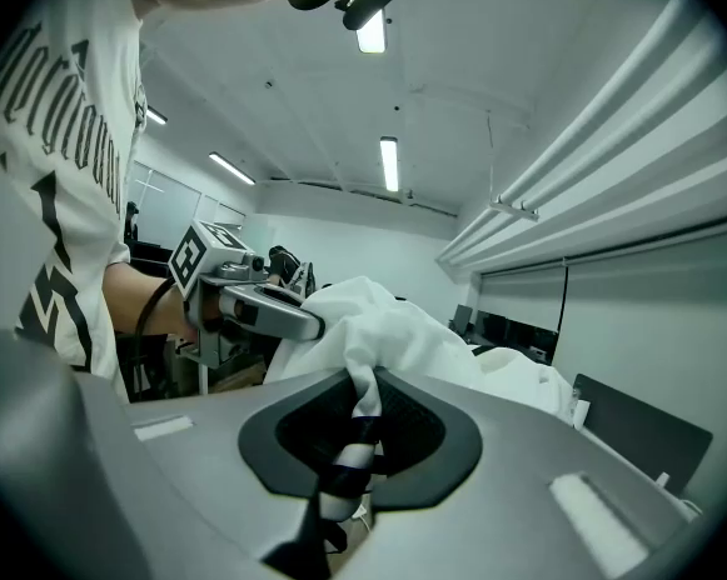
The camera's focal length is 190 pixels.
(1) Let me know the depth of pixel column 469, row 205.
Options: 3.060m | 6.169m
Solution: 3.060m
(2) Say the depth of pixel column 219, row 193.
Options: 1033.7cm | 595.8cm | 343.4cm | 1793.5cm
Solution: 343.4cm
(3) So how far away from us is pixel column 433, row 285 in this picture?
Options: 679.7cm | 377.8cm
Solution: 377.8cm
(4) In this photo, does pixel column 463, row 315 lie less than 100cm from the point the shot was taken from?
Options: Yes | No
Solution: No
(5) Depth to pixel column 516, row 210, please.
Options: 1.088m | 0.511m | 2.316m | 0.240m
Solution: 1.088m
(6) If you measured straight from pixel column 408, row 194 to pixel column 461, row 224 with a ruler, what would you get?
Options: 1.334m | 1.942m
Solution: 1.334m
